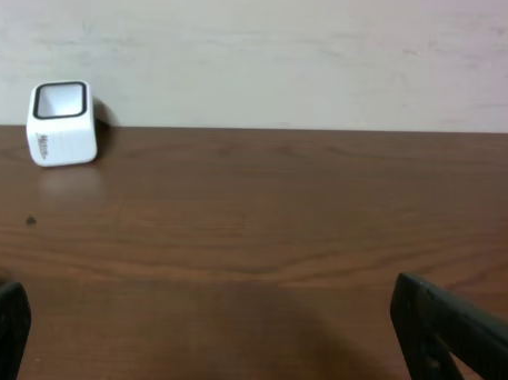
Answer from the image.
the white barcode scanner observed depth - 469 mm.
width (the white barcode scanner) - 84 mm.
